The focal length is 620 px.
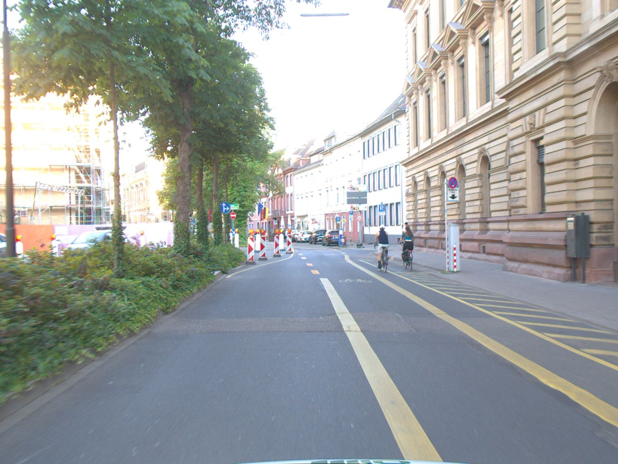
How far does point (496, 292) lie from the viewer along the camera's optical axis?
15.4 m

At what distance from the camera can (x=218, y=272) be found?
20.1 m

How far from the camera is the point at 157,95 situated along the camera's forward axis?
52.6 ft

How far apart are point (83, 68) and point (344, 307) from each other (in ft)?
20.8

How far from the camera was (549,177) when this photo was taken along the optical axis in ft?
57.7

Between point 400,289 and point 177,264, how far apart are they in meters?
5.65

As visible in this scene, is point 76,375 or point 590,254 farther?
point 590,254

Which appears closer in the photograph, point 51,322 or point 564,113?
point 51,322

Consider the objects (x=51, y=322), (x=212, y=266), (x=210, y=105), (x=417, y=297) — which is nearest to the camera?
(x=51, y=322)

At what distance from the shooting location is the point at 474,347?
8.16 meters

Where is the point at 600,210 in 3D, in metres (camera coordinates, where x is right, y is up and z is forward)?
(7.34, 0.51, 15.51)

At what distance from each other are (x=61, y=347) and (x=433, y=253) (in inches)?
1077

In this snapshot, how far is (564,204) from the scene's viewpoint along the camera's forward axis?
16.8 m

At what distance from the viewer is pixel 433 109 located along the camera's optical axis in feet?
115

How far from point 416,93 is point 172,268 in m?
28.2

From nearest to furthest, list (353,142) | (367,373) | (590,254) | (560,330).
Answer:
(367,373) → (560,330) → (590,254) → (353,142)

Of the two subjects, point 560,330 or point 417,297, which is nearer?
point 560,330

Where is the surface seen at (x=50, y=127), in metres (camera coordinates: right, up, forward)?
(-26.85, 10.36, 65.50)

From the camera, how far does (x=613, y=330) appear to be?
9.66 meters

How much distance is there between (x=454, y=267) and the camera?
21.7 meters

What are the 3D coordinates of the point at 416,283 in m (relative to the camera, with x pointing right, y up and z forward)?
(3.10, -1.40, 17.77)

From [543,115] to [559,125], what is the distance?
0.94 meters

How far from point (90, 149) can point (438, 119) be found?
4593 cm
